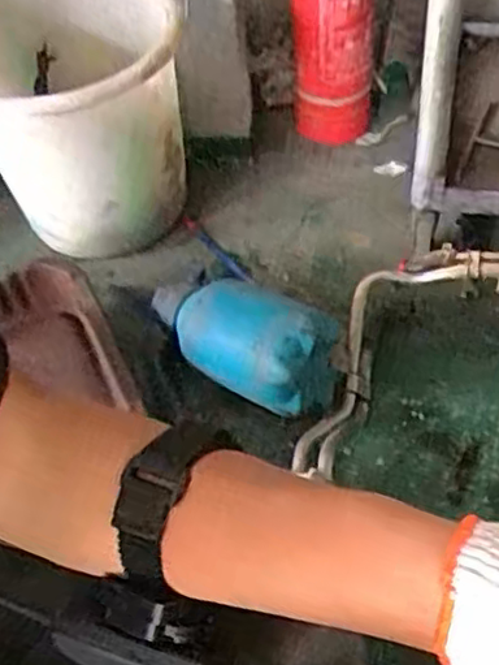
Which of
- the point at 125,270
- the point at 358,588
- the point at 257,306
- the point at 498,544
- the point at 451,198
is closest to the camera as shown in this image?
the point at 498,544

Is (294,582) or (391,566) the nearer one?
(391,566)

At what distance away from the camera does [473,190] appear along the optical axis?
1.063 m

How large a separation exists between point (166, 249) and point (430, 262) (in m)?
0.427

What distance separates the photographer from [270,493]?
0.937ft

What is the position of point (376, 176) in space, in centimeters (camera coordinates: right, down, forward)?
(20.6, -25.2, 127.8)

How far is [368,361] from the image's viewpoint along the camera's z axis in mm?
1035

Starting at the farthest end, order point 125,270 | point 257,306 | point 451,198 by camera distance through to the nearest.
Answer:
point 125,270 > point 451,198 > point 257,306

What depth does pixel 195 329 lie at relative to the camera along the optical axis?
1000mm

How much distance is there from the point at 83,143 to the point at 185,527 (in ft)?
2.608

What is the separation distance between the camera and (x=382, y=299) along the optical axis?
105.3cm

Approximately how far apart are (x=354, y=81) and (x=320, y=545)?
109.4 cm

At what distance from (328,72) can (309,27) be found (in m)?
0.068

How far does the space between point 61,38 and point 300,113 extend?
1.243ft

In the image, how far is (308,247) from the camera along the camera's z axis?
3.873 ft

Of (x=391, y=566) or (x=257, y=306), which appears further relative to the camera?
(x=257, y=306)

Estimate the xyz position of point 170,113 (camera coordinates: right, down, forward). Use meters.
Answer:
(-0.108, -0.304, 1.134)

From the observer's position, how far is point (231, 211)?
1.231 m

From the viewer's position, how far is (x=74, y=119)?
967mm

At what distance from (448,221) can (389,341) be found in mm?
196

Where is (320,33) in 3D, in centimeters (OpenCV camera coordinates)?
(10.6, -43.9, 118.3)

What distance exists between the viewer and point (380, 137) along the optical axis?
132.4 cm

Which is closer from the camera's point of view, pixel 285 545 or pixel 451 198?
pixel 285 545
